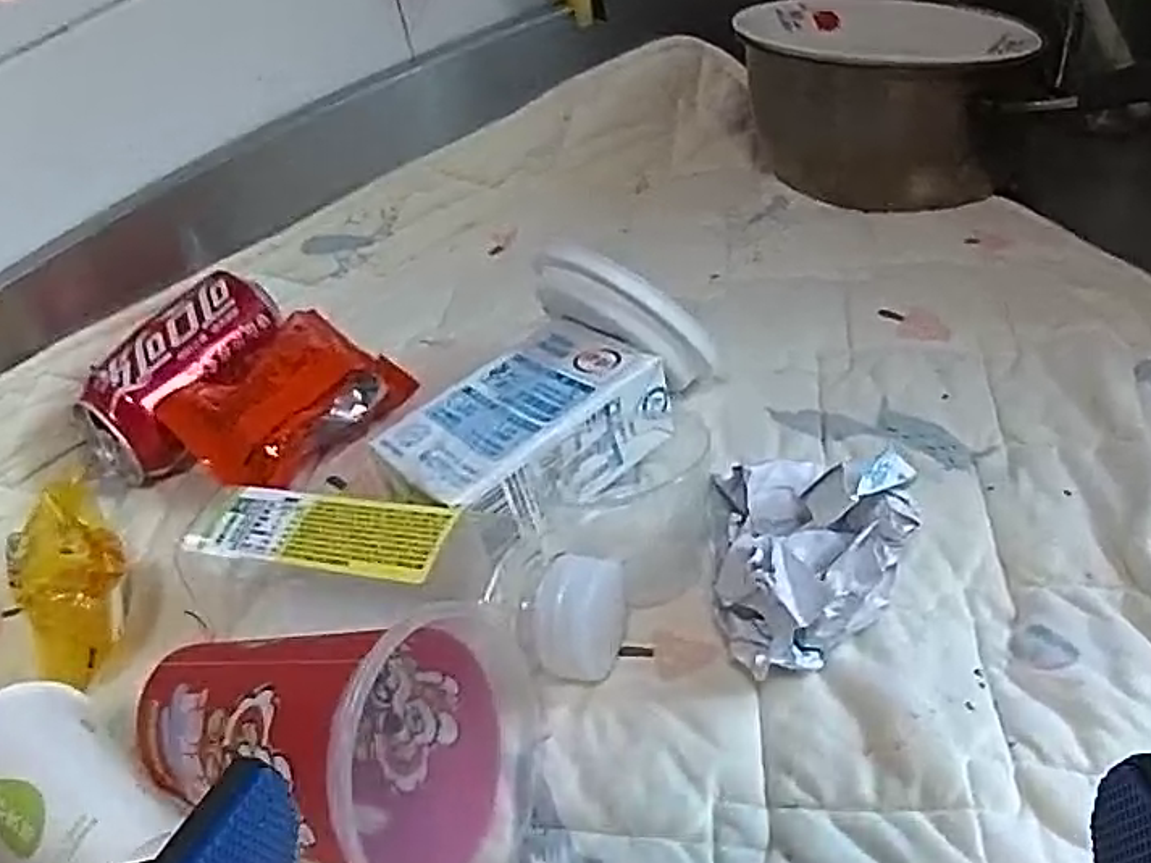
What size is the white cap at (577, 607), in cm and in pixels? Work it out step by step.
Actual span ≈ 4.0 cm
Endpoints: (565, 679), (587, 557)
Span in pixels = √((587 − 565)² + (679 − 557)²) = 124 px
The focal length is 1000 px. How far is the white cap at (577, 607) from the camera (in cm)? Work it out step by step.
Depth = focal length × actual span / span in pixels = 1000 × 4.0 / 124 = 32.3 cm
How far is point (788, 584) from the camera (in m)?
0.282
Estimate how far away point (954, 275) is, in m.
0.488
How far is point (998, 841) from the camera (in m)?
0.264
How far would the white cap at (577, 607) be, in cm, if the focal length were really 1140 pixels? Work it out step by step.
Depth = focal length × actual span / span in pixels = 1140 × 4.0 / 124 = 36.8 cm
